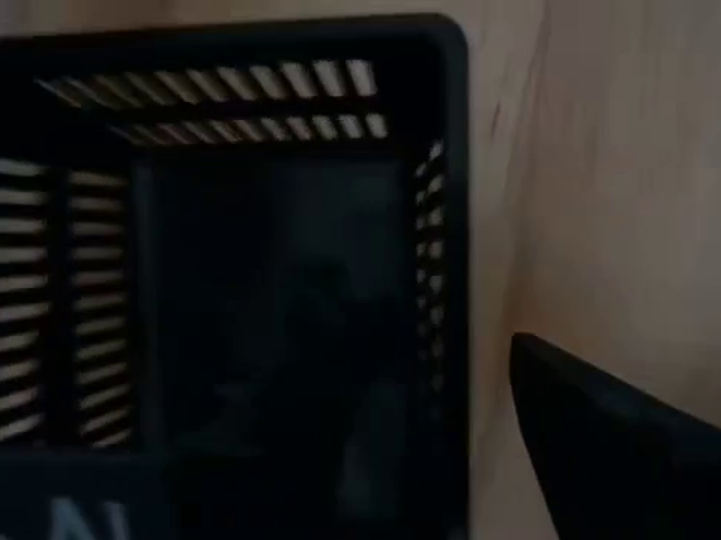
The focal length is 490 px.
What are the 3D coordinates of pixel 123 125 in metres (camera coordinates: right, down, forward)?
(-0.061, -0.038, 0.131)

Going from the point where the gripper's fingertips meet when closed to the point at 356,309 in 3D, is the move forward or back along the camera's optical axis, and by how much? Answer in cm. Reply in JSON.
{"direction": "forward", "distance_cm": 3.0}

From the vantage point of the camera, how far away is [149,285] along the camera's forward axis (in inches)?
5.86

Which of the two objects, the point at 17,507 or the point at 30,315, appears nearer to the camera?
the point at 17,507

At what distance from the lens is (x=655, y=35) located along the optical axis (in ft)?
0.414

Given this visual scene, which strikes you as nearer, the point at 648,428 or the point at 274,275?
the point at 648,428

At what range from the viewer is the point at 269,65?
9.8 cm

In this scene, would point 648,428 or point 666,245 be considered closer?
point 648,428

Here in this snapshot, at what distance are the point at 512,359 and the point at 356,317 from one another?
5.0 centimetres

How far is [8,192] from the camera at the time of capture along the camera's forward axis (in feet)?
0.391

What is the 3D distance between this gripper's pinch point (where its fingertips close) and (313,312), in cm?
4.6

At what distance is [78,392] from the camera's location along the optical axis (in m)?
0.134

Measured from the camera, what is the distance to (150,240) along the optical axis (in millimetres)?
148

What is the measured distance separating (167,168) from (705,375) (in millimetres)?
165

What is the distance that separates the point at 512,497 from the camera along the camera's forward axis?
0.139m

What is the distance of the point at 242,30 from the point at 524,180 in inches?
3.25

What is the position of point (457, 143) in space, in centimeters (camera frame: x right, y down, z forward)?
(1.8, -2.3, 8.7)

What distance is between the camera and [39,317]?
12.6 centimetres

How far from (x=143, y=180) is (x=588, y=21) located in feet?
0.439

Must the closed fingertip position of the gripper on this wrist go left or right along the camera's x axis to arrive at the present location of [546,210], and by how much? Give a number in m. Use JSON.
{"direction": "right", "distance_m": 0.034}

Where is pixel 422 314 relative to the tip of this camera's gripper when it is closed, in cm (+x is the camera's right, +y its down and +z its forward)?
(-0.1, -0.8, 2.6)

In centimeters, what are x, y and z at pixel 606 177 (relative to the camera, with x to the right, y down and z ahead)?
(6.8, -2.6, 13.0)

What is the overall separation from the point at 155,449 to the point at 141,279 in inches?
2.02

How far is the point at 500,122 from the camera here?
0.441 ft

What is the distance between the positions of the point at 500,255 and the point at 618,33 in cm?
6.9

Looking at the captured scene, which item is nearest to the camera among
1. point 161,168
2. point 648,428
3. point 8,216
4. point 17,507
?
point 17,507

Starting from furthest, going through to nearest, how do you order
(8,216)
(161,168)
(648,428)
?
(161,168) → (8,216) → (648,428)
